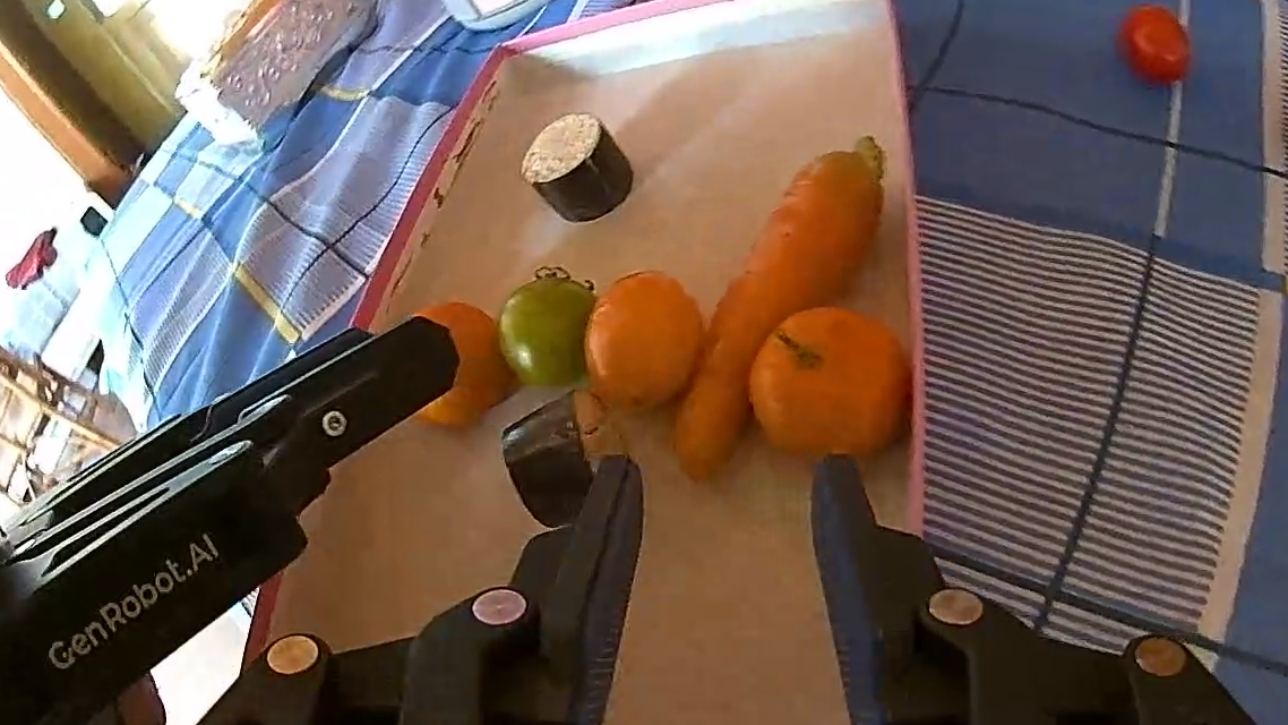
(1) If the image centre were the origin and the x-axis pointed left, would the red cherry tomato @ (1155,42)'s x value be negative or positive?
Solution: negative
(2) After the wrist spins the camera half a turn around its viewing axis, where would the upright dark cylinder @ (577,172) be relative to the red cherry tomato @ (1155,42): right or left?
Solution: right
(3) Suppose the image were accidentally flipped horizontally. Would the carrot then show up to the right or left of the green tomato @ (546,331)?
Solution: left
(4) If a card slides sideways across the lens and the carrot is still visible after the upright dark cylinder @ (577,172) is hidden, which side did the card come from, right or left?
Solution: left
